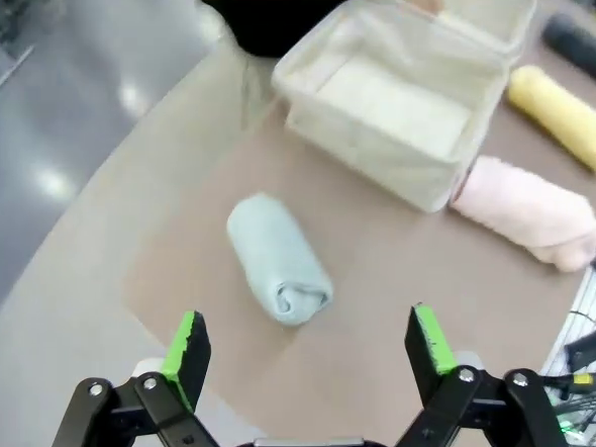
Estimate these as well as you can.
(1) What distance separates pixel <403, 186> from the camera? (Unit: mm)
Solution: 492 mm
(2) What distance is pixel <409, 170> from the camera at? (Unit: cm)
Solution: 44.5 cm
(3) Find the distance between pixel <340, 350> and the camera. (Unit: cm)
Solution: 46.4 cm
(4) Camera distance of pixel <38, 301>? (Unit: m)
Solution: 1.464 m
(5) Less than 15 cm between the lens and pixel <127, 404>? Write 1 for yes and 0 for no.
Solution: 1
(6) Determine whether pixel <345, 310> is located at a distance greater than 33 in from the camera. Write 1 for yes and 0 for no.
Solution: 0
